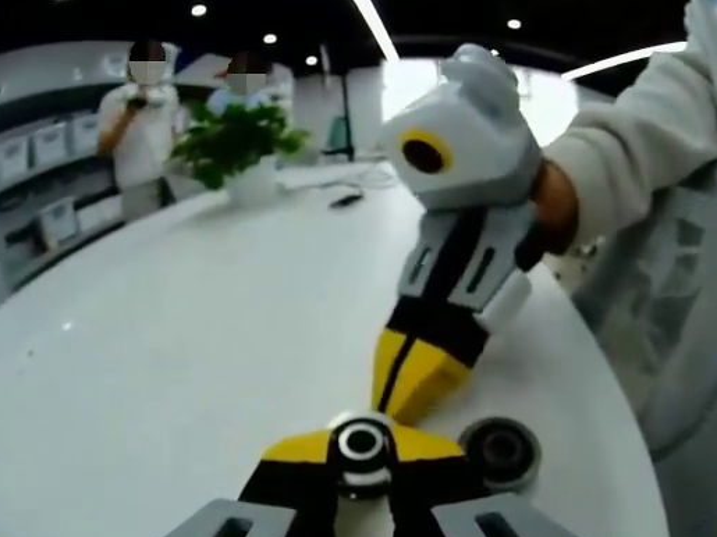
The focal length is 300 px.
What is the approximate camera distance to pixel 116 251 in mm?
540

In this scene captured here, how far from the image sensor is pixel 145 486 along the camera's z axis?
0.307ft

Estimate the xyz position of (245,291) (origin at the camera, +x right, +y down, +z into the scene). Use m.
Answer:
(-0.118, 0.023, 0.293)

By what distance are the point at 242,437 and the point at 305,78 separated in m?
5.559

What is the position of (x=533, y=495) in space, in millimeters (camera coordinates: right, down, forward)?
(82, 102, 88)

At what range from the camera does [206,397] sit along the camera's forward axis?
0.160 metres

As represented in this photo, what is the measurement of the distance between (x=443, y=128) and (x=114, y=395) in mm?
276

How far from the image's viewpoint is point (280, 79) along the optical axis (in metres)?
3.782

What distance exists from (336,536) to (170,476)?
0.305 feet

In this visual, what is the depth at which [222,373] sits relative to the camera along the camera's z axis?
0.181 meters

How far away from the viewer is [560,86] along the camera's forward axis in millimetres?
3511

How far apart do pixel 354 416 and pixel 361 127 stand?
207.08 inches

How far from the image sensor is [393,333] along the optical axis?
6.18 inches

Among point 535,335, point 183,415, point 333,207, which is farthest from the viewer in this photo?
point 333,207

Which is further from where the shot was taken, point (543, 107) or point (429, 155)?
point (543, 107)

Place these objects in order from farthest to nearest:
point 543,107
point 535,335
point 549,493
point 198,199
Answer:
1. point 543,107
2. point 198,199
3. point 535,335
4. point 549,493

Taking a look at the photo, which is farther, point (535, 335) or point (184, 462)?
point (535, 335)

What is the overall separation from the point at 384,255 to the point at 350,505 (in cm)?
28.7

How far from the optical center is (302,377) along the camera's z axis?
0.583ft

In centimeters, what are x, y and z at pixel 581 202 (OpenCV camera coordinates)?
(14.1, -4.5, 14.6)

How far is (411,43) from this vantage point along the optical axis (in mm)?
3951

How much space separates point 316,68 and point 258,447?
5534mm
